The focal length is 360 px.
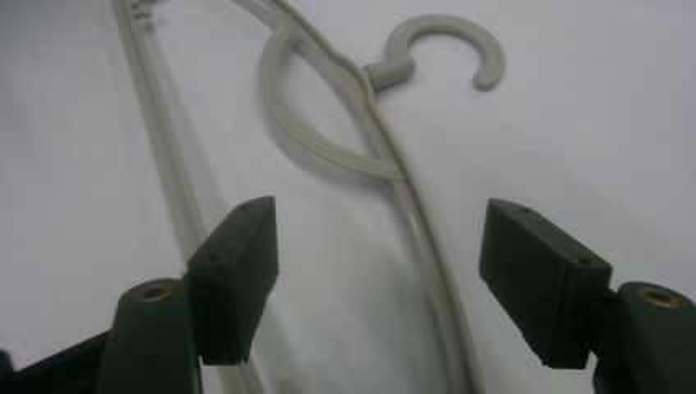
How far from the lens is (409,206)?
0.15 metres

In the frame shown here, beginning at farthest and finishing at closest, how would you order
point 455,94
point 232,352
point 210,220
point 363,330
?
point 455,94, point 210,220, point 363,330, point 232,352

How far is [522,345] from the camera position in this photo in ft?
0.42

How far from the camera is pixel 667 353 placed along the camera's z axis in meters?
0.05

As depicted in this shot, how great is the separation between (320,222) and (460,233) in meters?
0.06

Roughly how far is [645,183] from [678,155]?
2.5 cm

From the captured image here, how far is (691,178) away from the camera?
0.524ft

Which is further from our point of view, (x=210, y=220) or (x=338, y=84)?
(x=338, y=84)

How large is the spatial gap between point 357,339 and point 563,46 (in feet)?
0.65

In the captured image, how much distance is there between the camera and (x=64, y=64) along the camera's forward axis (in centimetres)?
20.7

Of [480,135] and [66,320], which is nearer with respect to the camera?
[66,320]

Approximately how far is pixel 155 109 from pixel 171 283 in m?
0.15

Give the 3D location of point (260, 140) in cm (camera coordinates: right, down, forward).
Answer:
(-4.3, -2.8, 17.6)

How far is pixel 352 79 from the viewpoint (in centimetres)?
19.0

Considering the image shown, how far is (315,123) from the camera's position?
0.592 ft

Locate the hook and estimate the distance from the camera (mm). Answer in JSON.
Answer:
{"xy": [440, 23], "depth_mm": 210}

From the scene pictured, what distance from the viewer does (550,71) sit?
0.638ft

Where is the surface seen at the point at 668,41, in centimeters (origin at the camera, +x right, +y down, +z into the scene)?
(18.3, -8.8, 20.3)
